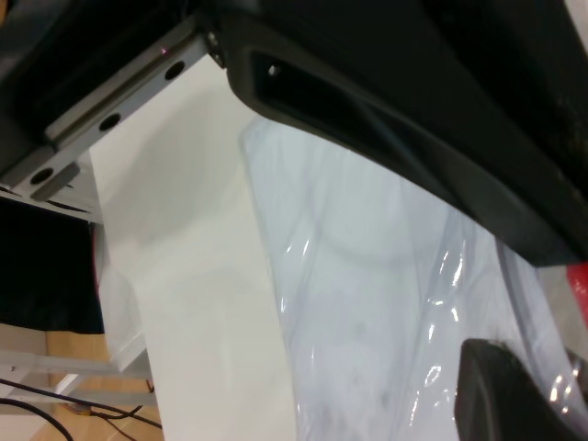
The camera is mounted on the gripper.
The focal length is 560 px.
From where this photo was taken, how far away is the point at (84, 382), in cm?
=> 105.5
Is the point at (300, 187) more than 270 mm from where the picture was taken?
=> yes
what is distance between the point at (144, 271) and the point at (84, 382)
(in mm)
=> 688
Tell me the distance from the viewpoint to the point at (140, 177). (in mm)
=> 517
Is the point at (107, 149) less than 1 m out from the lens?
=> yes
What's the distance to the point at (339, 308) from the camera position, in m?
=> 0.303
